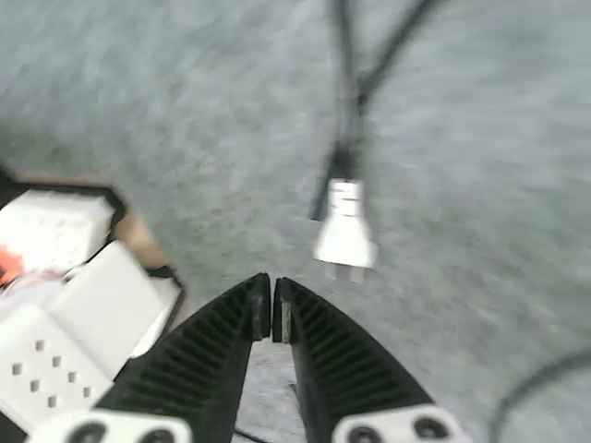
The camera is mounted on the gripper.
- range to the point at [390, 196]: 17.4 cm
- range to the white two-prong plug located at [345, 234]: 17.7 cm
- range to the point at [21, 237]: 21.0 cm
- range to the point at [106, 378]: 17.1 cm
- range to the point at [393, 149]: 16.2 cm
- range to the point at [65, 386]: 15.5 cm
